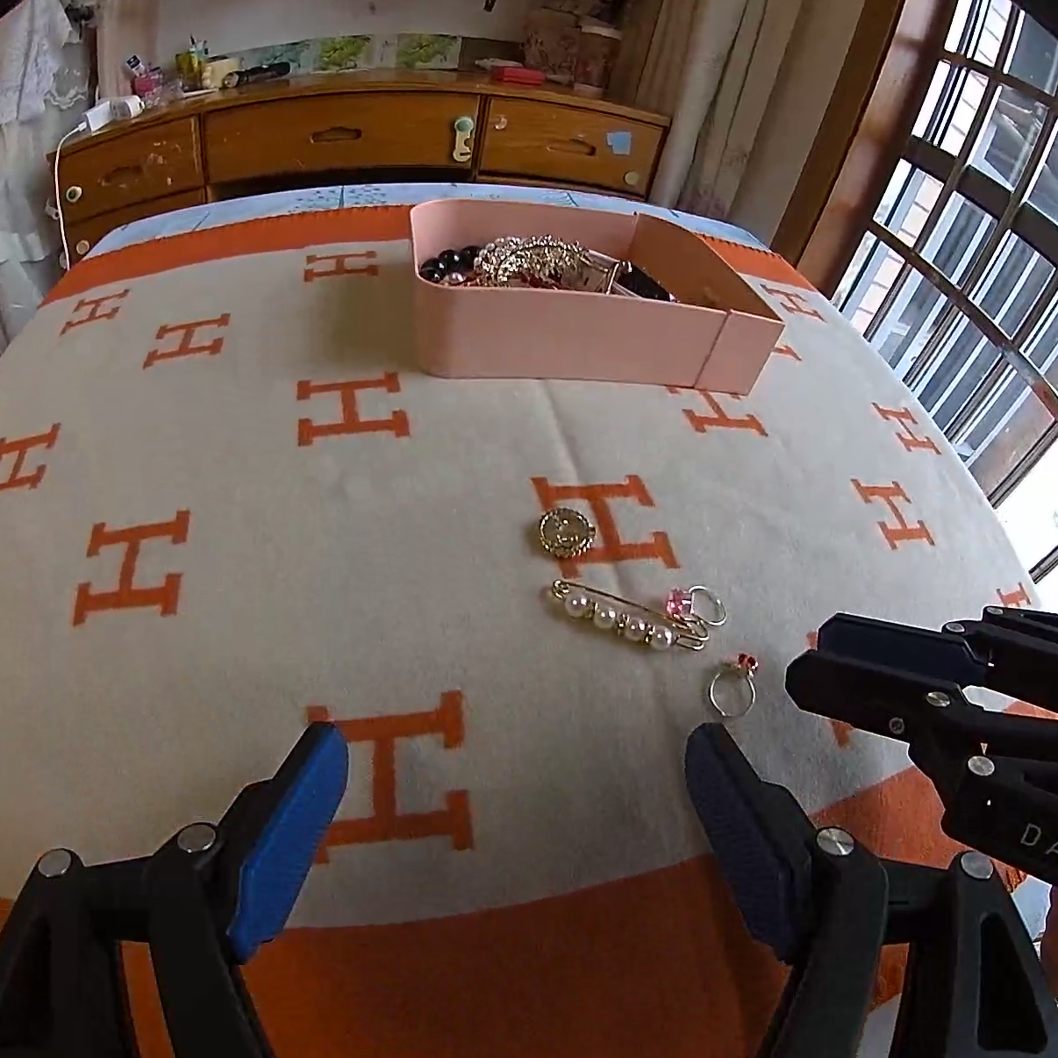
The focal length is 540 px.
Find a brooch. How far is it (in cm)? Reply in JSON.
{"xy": [566, 532], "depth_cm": 18.4}
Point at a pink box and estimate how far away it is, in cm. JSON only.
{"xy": [566, 339], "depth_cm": 21.7}
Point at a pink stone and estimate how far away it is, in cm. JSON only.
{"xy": [695, 604], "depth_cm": 17.9}
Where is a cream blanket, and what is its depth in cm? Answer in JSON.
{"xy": [232, 559], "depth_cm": 16.4}
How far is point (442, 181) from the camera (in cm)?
76.8
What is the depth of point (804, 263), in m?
0.682
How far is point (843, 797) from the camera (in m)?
0.148
